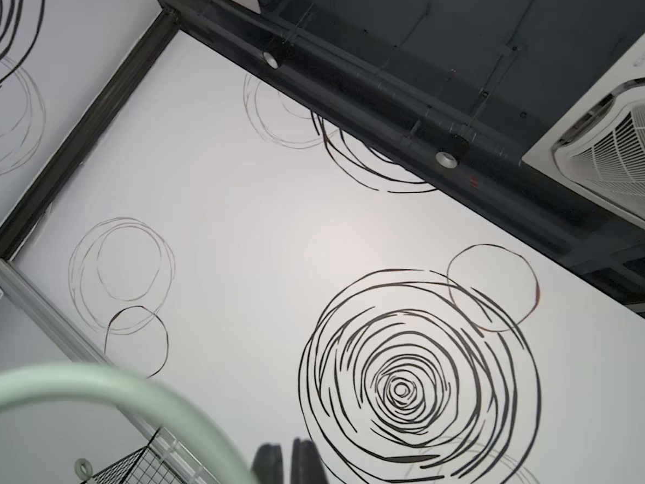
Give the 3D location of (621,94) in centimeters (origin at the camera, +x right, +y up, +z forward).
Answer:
(117.2, 54.5, 161.5)

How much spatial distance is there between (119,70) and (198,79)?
0.148 metres

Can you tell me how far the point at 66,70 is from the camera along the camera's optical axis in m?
0.568

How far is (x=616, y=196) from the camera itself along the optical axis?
2.059 metres

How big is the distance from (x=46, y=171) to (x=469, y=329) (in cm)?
74.6

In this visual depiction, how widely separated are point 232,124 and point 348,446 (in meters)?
0.520

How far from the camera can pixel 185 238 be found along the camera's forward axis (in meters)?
0.608

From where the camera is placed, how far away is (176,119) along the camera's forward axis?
654 mm

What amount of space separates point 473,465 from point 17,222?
31.91 inches

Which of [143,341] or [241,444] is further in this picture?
[143,341]

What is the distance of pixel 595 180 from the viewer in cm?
205.7

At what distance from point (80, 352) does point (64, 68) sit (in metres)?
0.431

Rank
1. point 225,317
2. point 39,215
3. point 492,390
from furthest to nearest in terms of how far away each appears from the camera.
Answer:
1. point 39,215
2. point 225,317
3. point 492,390

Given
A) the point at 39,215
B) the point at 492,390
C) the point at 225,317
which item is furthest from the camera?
the point at 39,215

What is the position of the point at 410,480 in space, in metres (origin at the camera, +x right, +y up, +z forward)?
(0.117, -0.305, 0.508)

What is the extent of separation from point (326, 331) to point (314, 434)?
138mm

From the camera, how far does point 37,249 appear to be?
2.059 feet

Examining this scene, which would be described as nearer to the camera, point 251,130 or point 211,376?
point 211,376

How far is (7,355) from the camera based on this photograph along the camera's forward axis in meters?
0.593

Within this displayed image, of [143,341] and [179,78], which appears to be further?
[179,78]

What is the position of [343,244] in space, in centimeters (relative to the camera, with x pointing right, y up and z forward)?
(2.9, -0.5, 58.2)

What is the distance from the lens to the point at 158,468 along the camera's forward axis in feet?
1.646

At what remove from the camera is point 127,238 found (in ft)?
2.025
